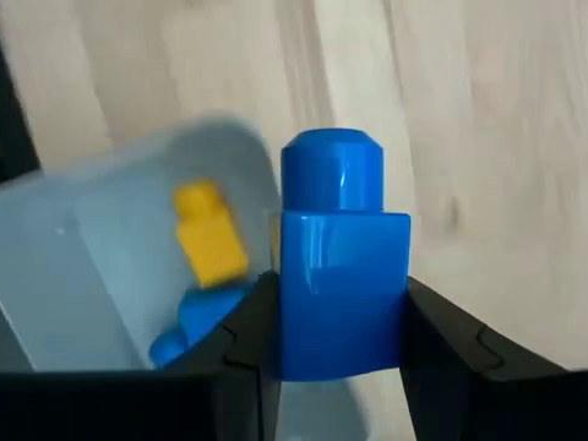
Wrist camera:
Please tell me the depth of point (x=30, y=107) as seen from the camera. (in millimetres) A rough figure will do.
roughly 244 mm
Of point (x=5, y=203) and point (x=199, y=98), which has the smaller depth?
point (x=5, y=203)
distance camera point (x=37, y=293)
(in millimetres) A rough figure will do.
roughly 208 mm
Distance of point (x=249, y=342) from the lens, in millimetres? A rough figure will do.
roughly 66 mm
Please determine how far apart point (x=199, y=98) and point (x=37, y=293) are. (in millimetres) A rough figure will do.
roughly 144 mm
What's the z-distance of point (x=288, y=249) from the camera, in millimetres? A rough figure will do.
roughly 88 mm
